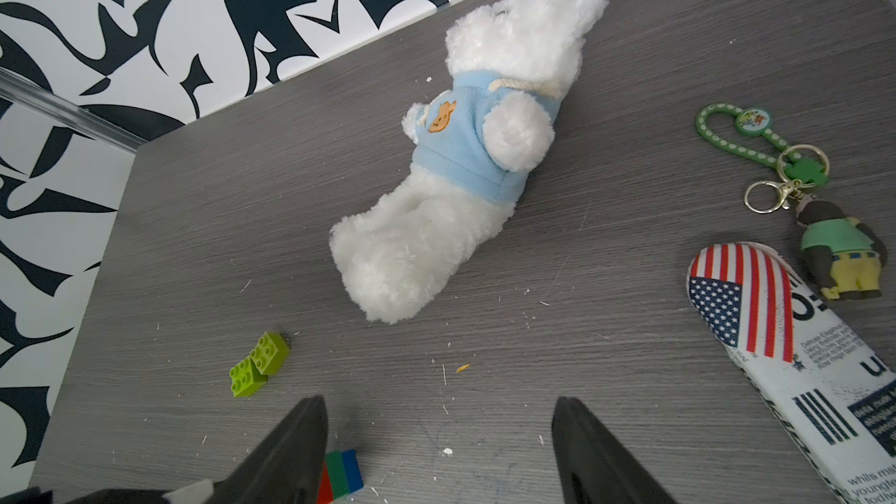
1. Based on the photo, which is farther from the gripper's fingertips: the blue shirt at (451, 153) or the keychain?
the keychain
2. Of the flag-printed pouch and the white teddy bear, which one is closer to the gripper's fingertips?
the white teddy bear
